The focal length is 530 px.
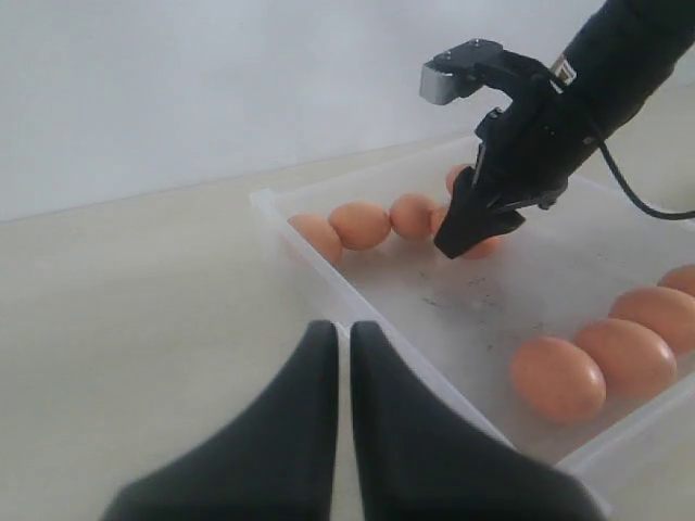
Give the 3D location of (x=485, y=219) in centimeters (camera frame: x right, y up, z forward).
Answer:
(10.3, 1.2, 39.1)

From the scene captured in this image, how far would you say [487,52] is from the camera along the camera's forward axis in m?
0.344

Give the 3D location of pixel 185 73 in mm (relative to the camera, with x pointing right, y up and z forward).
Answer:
(-176, 179, 589)

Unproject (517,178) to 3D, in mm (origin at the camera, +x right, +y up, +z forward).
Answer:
(114, 39, 357)

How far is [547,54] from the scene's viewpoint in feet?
2.484

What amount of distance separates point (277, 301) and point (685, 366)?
28.5 centimetres

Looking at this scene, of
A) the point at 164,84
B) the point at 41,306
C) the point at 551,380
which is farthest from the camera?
the point at 164,84

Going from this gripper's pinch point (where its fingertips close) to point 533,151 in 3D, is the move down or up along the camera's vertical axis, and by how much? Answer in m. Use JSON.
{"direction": "up", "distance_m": 0.086}

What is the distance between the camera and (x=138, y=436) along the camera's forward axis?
34.2 centimetres

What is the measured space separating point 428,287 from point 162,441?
222 mm

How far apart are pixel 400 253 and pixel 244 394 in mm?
187

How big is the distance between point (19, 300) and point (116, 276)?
0.082 m

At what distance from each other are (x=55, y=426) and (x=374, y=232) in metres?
0.268

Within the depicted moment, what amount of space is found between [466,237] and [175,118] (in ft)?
1.232

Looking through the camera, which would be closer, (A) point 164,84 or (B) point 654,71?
(B) point 654,71

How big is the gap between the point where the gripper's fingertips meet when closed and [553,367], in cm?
21.5

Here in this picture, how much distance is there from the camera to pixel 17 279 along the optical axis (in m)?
0.506

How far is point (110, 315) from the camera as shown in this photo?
1.464 ft

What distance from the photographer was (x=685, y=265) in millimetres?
380

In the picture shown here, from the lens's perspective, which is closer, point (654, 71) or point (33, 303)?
point (654, 71)

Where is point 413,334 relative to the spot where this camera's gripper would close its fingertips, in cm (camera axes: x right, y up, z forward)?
(4.8, -4.0, 26.9)

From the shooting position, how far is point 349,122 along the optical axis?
0.689m

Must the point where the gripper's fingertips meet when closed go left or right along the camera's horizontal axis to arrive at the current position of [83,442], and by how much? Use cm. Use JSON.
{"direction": "left", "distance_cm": 16.8}

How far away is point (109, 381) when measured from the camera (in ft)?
1.262

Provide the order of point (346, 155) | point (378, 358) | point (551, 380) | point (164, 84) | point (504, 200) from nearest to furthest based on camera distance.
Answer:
point (378, 358) < point (551, 380) < point (504, 200) < point (164, 84) < point (346, 155)

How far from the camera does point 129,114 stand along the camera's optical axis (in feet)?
1.954

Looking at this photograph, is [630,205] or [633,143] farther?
[633,143]
